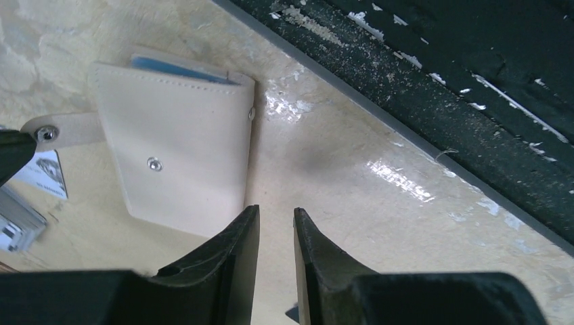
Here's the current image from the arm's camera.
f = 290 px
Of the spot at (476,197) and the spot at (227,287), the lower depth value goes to the spot at (227,287).
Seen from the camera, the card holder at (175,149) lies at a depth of 0.155 m.
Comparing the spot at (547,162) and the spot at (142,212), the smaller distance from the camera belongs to the spot at (547,162).
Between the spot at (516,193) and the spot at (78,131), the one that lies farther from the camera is the spot at (78,131).
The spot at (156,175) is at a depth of 0.168 m.
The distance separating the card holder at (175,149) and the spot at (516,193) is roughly 0.177 m.
